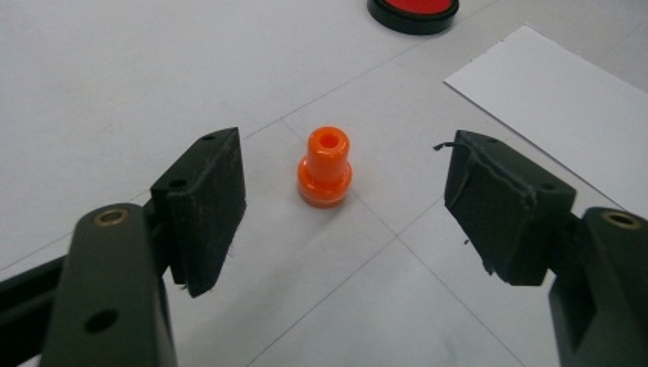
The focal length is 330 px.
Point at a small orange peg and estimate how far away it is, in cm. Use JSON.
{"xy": [324, 167], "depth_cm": 13.8}
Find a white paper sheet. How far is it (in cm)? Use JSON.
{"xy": [566, 107], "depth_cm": 20.8}
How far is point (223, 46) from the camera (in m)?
0.212
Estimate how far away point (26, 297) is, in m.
0.063
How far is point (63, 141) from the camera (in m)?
0.162
